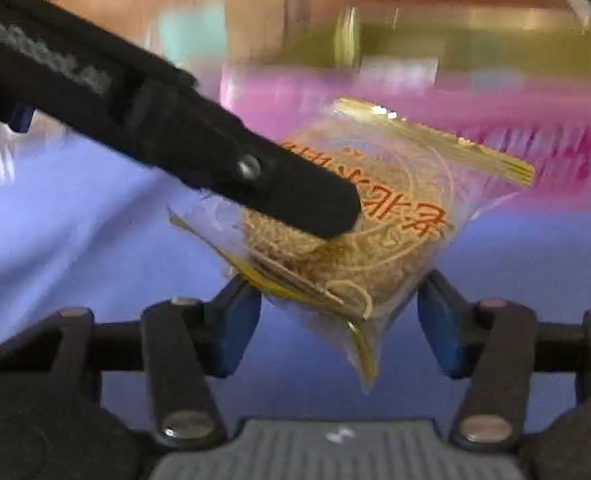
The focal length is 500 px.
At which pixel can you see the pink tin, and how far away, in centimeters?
(493, 127), 24.3 centimeters

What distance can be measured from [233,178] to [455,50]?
481 mm

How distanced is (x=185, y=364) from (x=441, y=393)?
0.125m

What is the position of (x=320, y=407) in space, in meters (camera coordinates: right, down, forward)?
(0.008, 0.061, 0.176)

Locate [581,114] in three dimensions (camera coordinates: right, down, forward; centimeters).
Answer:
(14.6, -6.0, 22.2)

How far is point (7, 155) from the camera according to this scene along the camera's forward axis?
41.8cm

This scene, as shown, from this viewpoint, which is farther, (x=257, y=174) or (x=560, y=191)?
(x=560, y=191)

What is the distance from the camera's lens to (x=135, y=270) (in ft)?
0.815

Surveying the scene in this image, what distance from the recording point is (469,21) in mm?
482

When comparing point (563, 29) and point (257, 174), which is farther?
point (563, 29)

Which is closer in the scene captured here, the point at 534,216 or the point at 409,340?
the point at 409,340

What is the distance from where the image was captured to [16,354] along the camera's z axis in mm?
76

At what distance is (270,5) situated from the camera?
597 millimetres

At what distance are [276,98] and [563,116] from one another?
160 millimetres

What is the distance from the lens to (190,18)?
0.536 m

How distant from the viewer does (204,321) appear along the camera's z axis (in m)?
0.100

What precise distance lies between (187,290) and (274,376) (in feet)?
0.225

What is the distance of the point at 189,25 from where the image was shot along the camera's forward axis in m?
0.535
